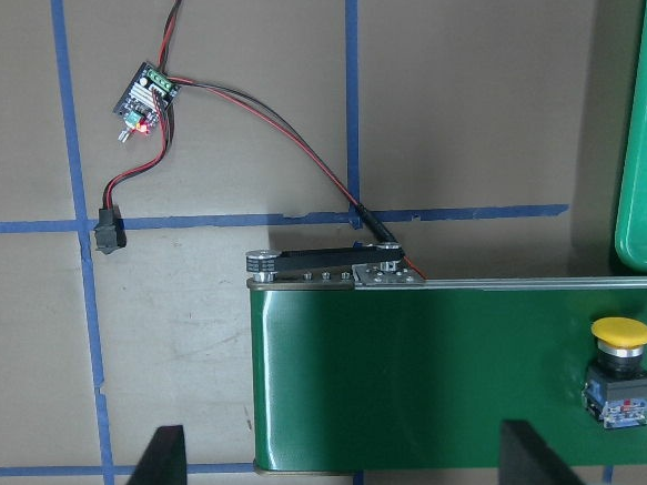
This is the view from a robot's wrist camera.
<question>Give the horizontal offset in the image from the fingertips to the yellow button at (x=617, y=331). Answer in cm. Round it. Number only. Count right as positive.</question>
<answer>+22</answer>
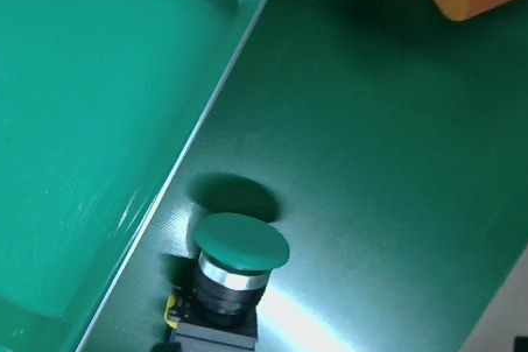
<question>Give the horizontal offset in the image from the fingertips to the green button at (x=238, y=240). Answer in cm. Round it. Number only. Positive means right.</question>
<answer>-4</answer>
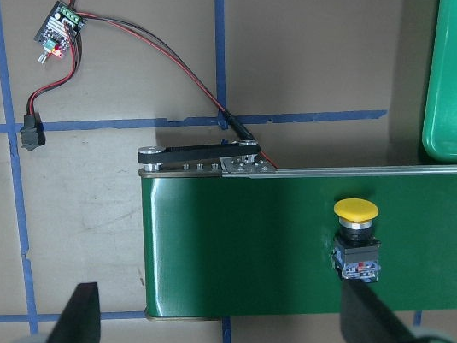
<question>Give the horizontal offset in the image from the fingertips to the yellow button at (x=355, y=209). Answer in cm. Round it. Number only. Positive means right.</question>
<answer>+15</answer>
